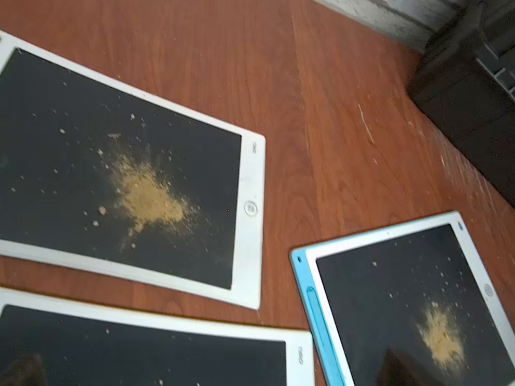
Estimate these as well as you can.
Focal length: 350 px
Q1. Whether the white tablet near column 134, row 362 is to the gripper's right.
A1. No

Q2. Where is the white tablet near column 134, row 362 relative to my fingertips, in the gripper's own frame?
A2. Left: 0.053 metres, down: 0.122 metres, forward: 0.088 metres

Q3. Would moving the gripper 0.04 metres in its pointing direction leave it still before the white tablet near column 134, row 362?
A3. Yes

